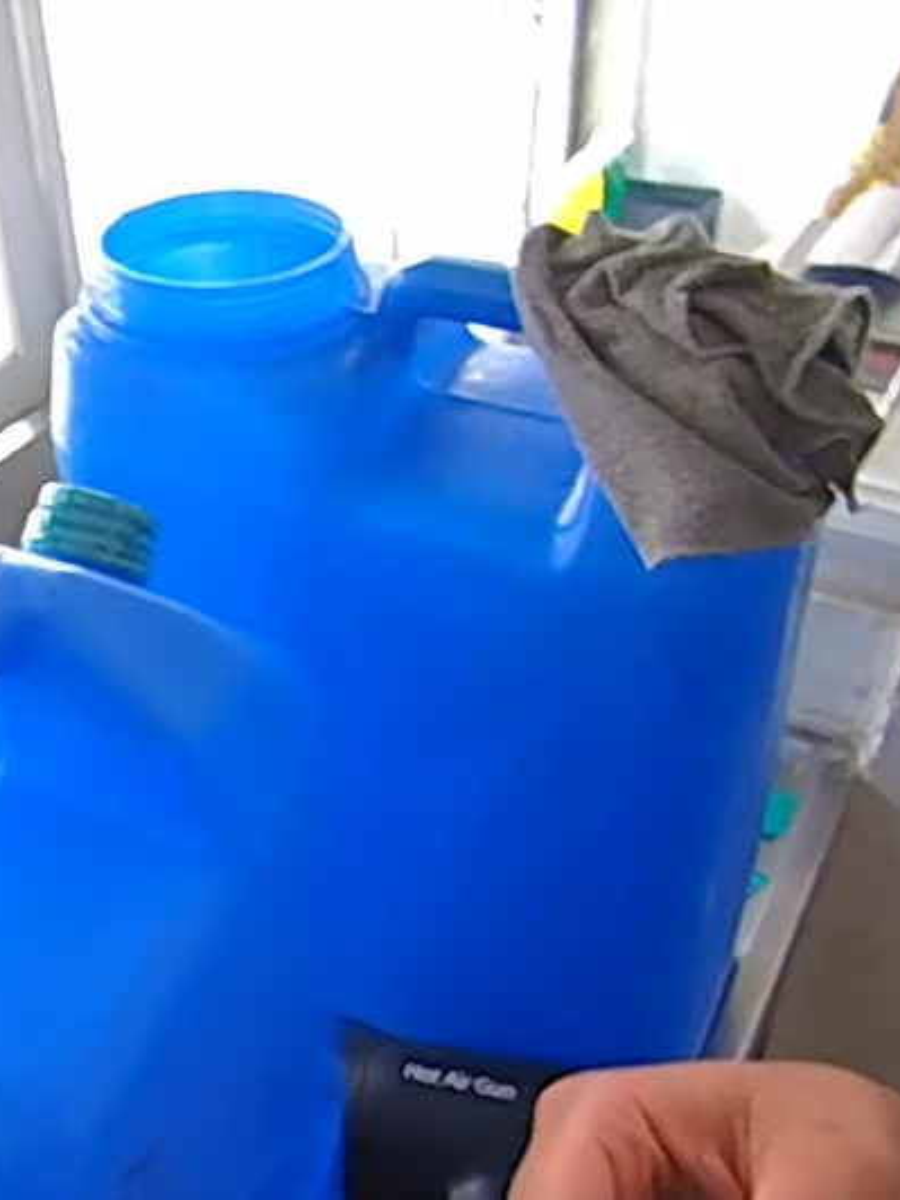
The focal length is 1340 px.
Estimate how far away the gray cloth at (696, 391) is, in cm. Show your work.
Edges: (518, 316), (872, 316)
Actual size ≈ 13.5 cm
Apparent size = 872 - 518 = 354 px
Depth = focal length × actual size / apparent size = 1340 × 13.5 / 354 = 51.1 cm
